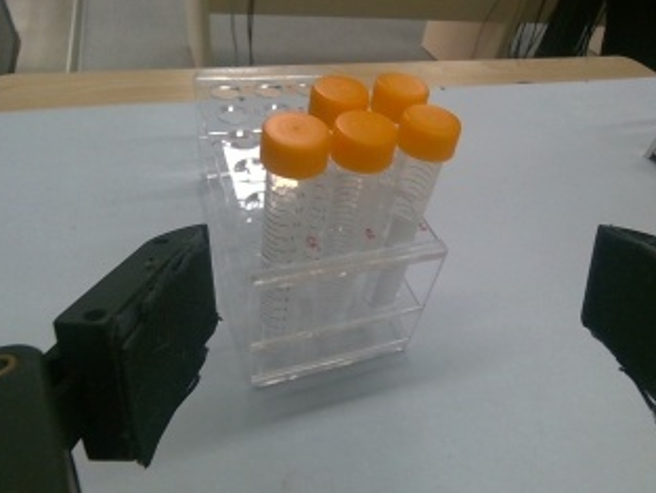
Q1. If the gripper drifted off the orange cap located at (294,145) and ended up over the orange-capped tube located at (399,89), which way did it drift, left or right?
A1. right

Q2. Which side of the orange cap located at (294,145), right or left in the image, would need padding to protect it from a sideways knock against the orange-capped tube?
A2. right

